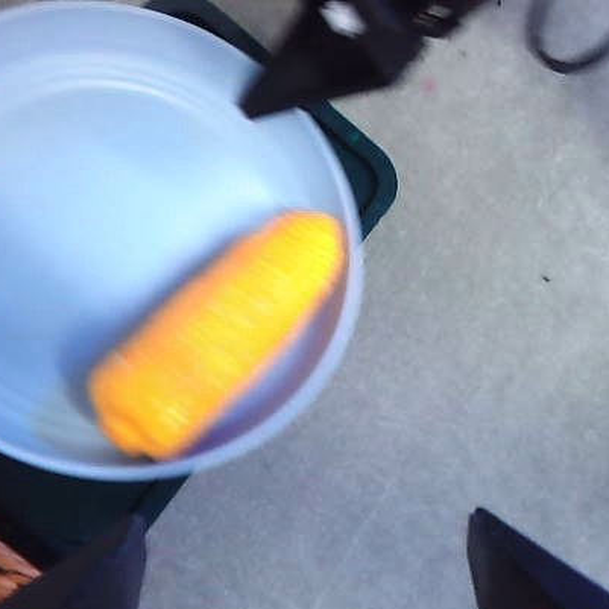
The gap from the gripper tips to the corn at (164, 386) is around 6.2 inches.
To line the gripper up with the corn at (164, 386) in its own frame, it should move 2.3 inches to the left and 1.2 inches down.
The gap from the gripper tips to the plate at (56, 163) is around 10.0 inches.
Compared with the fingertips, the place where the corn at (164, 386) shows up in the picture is higher.
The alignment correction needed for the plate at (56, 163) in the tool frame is 4.6 inches to the left and 1.8 inches up.
